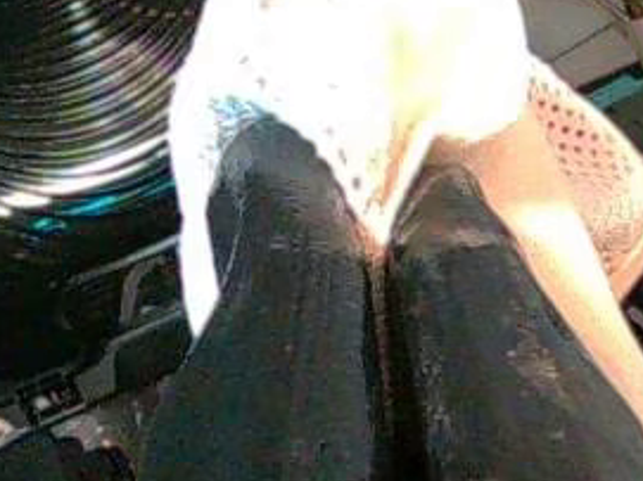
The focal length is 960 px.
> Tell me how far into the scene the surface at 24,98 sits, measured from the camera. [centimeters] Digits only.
84.3
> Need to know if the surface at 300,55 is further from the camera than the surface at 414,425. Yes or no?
yes
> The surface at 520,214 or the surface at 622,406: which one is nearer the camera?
surface at 622,406
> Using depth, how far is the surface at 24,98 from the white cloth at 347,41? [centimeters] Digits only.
80.4
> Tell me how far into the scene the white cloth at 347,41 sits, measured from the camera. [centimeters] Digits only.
9.3
